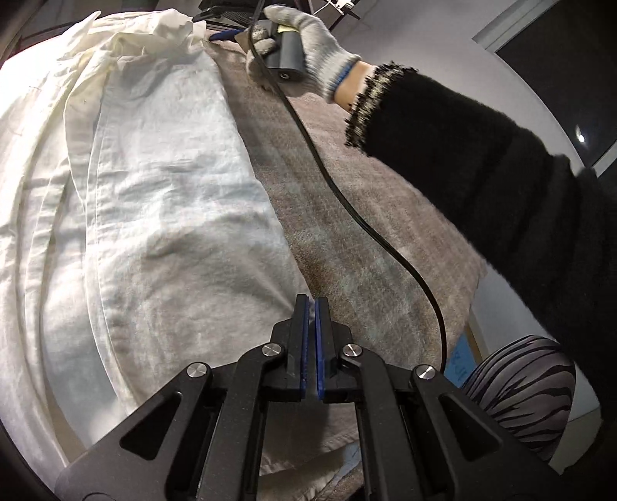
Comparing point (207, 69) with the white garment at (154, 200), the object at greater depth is point (207, 69).
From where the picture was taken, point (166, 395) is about 5 cm away.
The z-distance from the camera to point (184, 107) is 15 cm.
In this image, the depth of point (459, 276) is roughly 31 cm.
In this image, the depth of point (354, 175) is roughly 25 cm.
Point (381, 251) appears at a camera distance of 21 cm.
